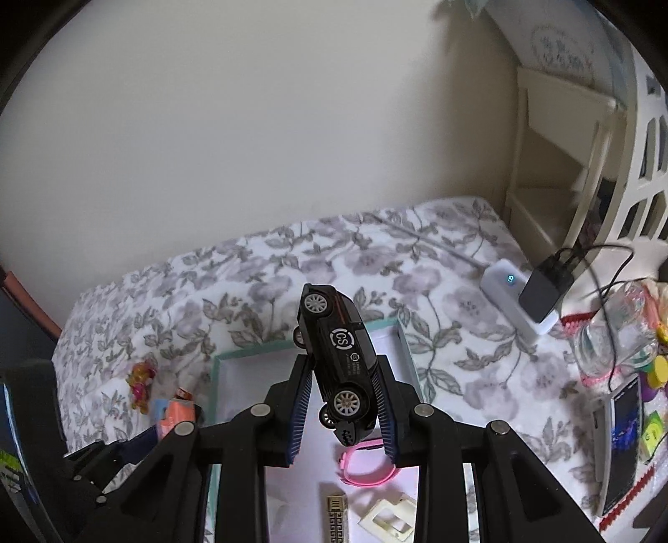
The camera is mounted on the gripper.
[request] Is the black toy car at 339,354 at less than 4 centimetres from the camera?
[reply] No.
[request] Find the depth of the spot at 510,404. Roughly is fine. Write numbers in words.
[reply] Twenty-one centimetres.
[request] What's the depth to the white power strip at 516,299? Roughly is fine. Write numbers in words.
[reply] Twenty-six centimetres.
